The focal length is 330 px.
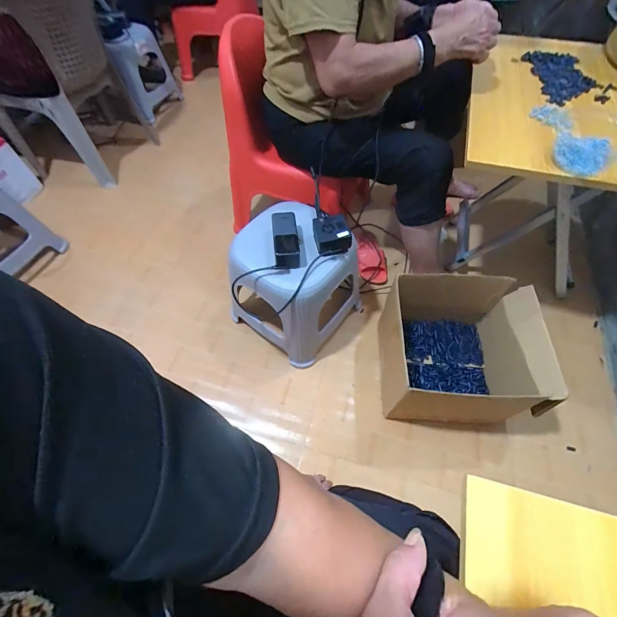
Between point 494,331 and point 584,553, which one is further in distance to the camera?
point 494,331

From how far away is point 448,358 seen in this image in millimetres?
900

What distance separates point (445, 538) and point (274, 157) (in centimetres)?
95.8

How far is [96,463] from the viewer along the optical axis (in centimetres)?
18.3

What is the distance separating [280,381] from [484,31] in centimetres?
88.0

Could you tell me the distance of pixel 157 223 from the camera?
1.26 meters

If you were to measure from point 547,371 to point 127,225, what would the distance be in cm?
145.1

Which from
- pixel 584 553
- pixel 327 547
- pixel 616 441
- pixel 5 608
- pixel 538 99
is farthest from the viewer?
pixel 616 441

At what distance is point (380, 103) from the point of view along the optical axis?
0.78 m

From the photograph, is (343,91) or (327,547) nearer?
(327,547)

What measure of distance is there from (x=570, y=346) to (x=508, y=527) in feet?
3.13

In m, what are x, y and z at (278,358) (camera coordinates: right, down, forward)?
(-0.086, 0.144, 0.935)

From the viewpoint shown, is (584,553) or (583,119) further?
(583,119)

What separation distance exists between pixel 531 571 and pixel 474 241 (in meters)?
1.21

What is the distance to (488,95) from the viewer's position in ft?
2.45

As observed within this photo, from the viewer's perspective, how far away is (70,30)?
1.08 meters

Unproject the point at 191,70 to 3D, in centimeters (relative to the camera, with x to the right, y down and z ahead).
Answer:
(-77.0, -156.7, 215.7)

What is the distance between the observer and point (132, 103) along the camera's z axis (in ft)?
4.72

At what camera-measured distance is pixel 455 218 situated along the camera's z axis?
3.988 ft

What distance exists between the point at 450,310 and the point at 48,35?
1496 millimetres

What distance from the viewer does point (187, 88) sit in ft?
5.55

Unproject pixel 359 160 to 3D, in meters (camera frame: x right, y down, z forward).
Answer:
(0.138, -0.403, 0.888)

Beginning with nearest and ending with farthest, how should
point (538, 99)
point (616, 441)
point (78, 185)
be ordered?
point (538, 99), point (616, 441), point (78, 185)
